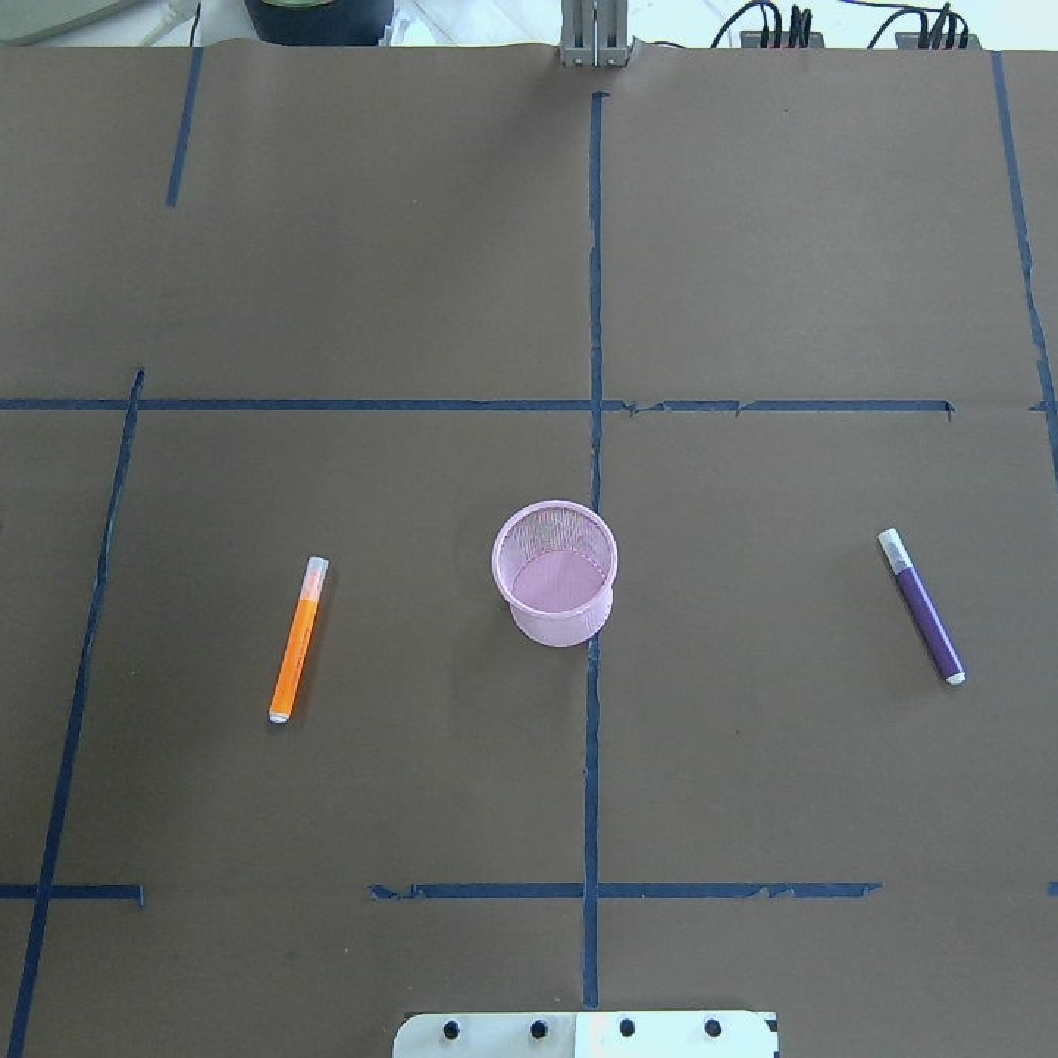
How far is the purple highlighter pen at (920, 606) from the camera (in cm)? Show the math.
Endpoints: (884, 529), (957, 684)
Physical size ≈ 13.6 cm
Size in the image = sqrt((957 - 884)^2 + (684 - 529)^2) = 171 px
Focal length ≈ 1030 px
Depth = focal length * physical size / size in the image = 1030 * 13.6 / 171 = 81.9 cm
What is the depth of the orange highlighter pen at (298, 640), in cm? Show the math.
Endpoints: (276, 723), (320, 557)
Physical size ≈ 13.6 cm
Size in the image = sqrt((320 - 276)^2 + (723 - 557)^2) = 172 px
Depth = focal length * physical size / size in the image = 1030 * 13.6 / 172 = 81.4 cm
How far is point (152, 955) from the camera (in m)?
0.737
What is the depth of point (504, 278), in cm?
94.2
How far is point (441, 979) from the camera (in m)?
0.734
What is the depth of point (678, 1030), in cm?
71.3
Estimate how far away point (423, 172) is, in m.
0.983
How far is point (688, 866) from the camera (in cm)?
76.4
